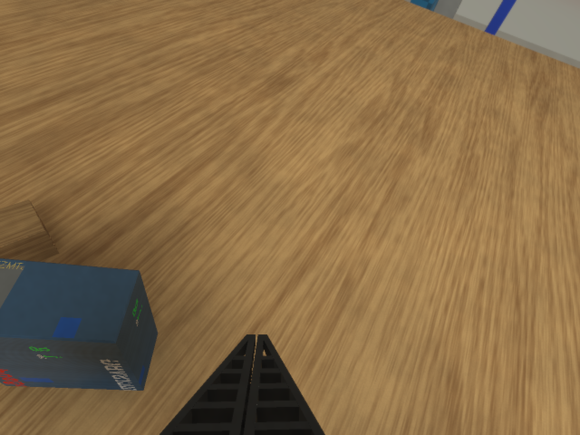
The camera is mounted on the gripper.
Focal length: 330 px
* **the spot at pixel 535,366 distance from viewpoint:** 24.1 cm
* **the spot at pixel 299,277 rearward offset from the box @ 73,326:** 12.3 cm
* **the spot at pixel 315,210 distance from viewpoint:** 29.8 cm
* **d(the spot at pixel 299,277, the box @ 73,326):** 15.3 cm
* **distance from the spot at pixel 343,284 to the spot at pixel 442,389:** 9.3 cm
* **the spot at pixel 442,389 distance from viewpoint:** 21.8 cm
